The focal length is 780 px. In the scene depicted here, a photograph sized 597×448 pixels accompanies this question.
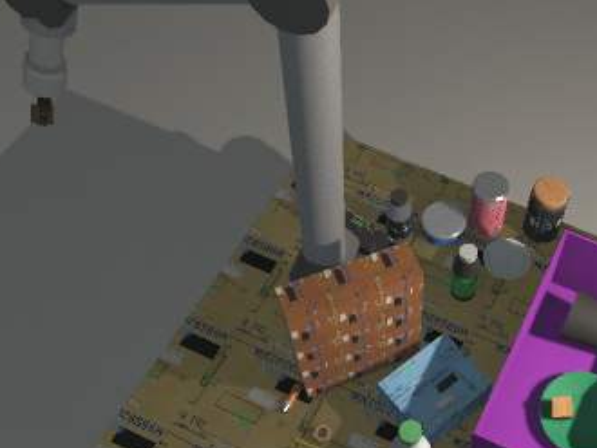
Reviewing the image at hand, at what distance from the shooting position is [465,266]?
4.154 ft

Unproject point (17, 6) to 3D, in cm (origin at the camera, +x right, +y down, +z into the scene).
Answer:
(-34.6, -27.6, 109.7)

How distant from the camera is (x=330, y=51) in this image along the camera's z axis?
2.818ft

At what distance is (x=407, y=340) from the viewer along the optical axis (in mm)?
1246

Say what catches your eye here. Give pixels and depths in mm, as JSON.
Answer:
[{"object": "box", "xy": [435, 389], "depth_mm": 1192}]

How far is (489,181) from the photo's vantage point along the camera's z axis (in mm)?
1342

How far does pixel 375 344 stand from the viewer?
121.3cm

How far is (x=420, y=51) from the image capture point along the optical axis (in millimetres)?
2581

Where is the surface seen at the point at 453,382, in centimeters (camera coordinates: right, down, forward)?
(24.1, 24.9, 119.5)

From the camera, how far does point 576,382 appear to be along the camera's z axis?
4.025 feet

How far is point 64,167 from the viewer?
2.451 metres
